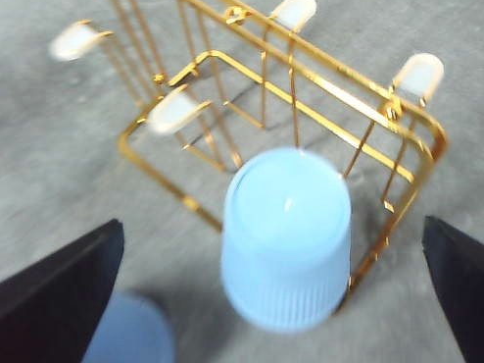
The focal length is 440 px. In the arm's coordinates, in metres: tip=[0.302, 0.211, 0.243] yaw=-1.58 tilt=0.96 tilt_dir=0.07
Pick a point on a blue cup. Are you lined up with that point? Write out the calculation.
Blue cup: pixel (286, 235)
Spot straight below the gripper: (296, 300)
Error right in the image ≈ -0.002 m
Error up in the image ≈ 0.021 m
Image right, in the arm's axes = (cos(yaw), sin(yaw)) = (cos(-1.58), sin(-1.58)) = (-0.009, -1.000)
Image up, in the arm's axes = (-sin(yaw), cos(yaw)) = (1.000, -0.009)
Move = error right · image right + error up · image up = -0.002 · (-0.009, -1.000) + 0.021 · (1.000, -0.009) = (0.021, 0.002) m
New position = tip + move = (0.302, 0.211) + (0.021, 0.002) = (0.323, 0.213) m
Length of the move = √(0.021² + 0.002²) = 0.021 m
Lined up (within 0.02 m)? 0.021 ≥ 0.02, so no
